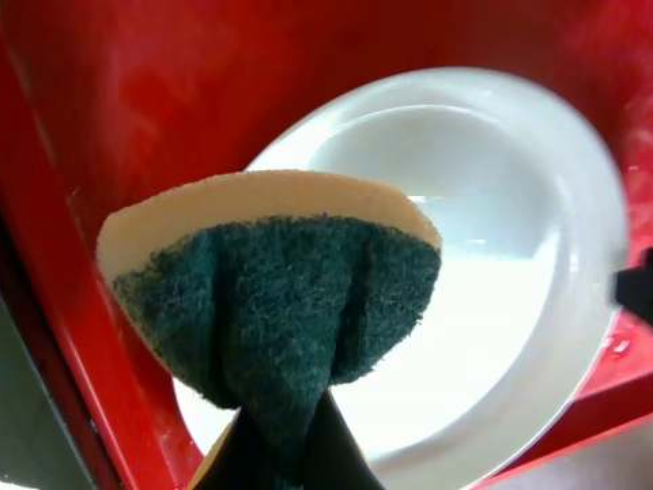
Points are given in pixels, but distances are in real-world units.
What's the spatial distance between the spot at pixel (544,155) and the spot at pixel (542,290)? 6.4 cm.
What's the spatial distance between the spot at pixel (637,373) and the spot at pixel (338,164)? 22.0 cm.
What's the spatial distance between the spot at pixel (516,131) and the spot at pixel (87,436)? 20.1 cm.
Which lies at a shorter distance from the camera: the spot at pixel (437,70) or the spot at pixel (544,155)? The spot at pixel (437,70).
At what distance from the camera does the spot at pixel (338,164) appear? 15.8 cm.
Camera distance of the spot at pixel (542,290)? 21.0 cm.
